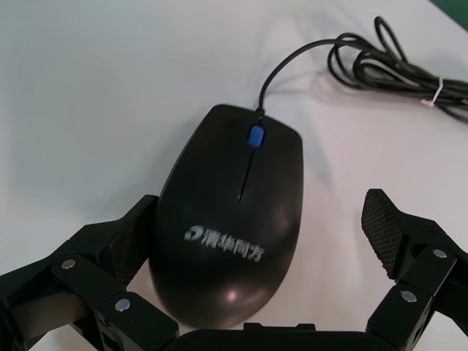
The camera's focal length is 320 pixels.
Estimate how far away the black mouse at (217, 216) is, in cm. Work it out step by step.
Real size ≈ 6.2 cm
Edge pixels: (157, 207), (298, 230)
Size in the image = √((298 − 157)² + (230 − 207)²) = 143 px
Depth = focal length × real size / size in the image = 320 × 6.2 / 143 = 13.9 cm
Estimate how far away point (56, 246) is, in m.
0.140
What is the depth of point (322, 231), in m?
0.178
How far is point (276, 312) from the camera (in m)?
0.154
